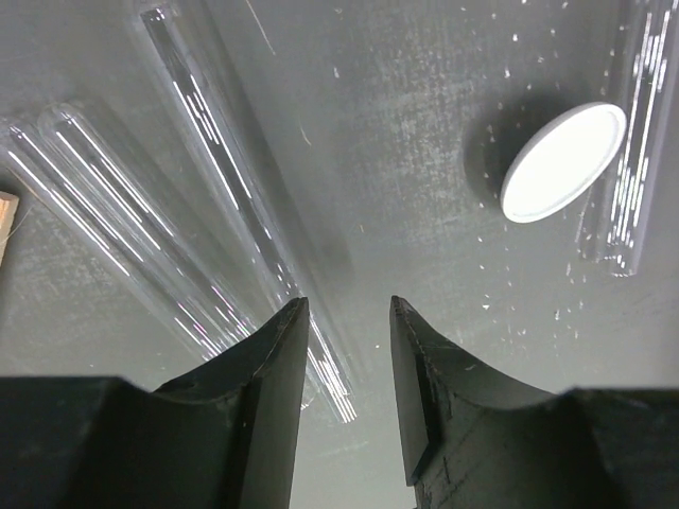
left/right shift for the wooden stick - Left 11.5cm.
L/R offset from the fingertips to the small white round disc - Right 8.2cm.
the small white round disc forward offset from the fingertips along the approach axis - 4.7cm.
